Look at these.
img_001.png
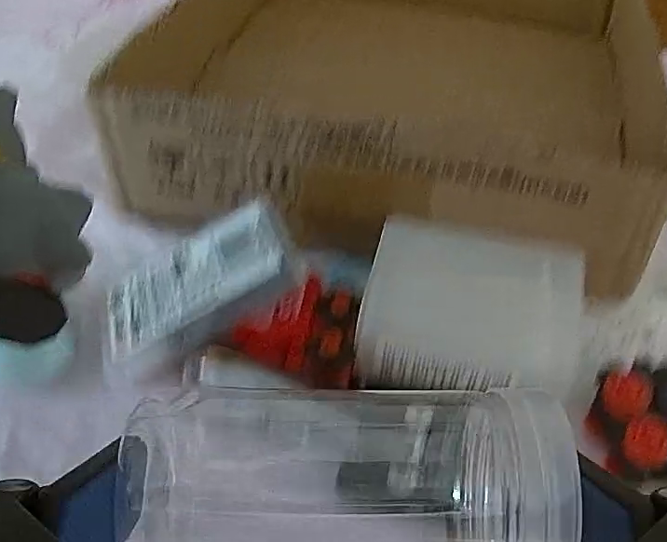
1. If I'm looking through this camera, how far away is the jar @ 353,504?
0.112 m.
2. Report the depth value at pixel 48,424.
0.260 m.
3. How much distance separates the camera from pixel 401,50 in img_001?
0.422 m.
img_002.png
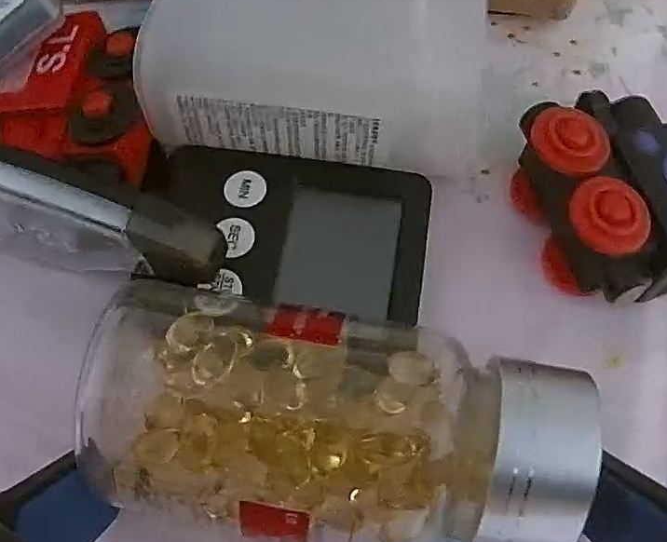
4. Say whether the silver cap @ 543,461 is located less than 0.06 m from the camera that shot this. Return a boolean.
False
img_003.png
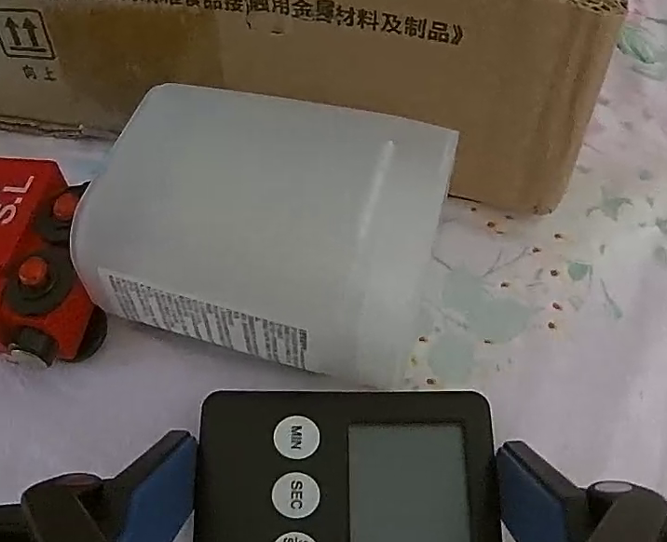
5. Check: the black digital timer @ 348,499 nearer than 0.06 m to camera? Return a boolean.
False
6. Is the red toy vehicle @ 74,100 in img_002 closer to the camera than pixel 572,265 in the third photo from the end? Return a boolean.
True
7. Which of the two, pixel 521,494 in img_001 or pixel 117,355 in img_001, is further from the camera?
Pixel 117,355 in img_001.
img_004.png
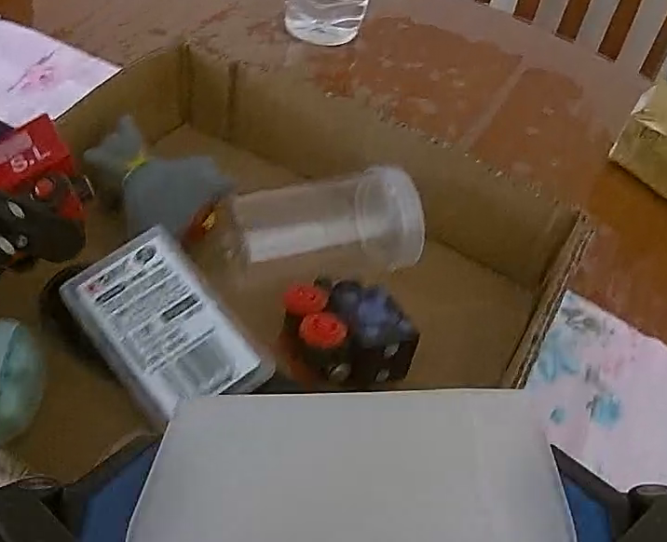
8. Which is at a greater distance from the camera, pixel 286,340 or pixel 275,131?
Pixel 275,131.
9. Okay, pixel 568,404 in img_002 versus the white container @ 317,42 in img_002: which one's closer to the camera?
Pixel 568,404 in img_002.
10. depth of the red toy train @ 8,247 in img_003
0.162 m.
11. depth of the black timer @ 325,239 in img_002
0.166 m.
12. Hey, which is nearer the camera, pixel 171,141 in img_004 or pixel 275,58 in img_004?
Pixel 171,141 in img_004.
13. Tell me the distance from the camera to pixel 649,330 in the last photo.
0.381 m.
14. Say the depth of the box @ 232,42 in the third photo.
0.171 m.
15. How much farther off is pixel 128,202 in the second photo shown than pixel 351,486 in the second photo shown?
0.036 m.
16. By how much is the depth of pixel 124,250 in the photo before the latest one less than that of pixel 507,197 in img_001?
0.115 m.
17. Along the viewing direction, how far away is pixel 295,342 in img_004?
0.307 m.
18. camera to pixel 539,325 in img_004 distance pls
0.278 m.
